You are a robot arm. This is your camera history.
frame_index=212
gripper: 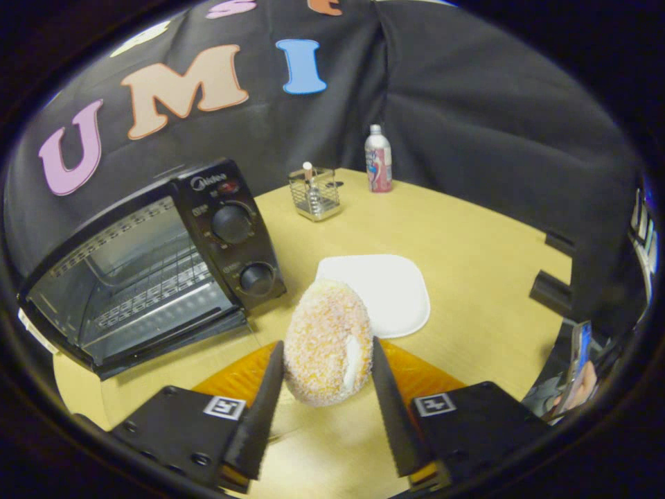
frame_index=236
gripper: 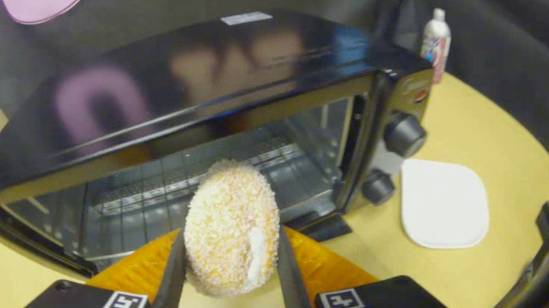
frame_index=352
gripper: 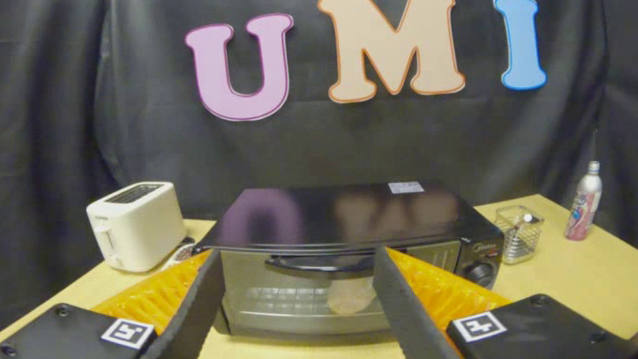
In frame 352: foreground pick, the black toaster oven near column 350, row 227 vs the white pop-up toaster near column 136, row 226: black toaster oven
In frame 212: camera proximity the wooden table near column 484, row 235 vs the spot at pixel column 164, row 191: spot at pixel column 164, row 191
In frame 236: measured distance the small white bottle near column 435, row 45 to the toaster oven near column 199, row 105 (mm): 545
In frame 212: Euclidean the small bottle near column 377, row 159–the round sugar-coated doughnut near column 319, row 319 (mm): 483
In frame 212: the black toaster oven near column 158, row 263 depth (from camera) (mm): 314
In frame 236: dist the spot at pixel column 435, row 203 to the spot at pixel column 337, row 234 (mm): 146
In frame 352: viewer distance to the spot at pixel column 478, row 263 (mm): 282
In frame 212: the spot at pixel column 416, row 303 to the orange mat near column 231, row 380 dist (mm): 215
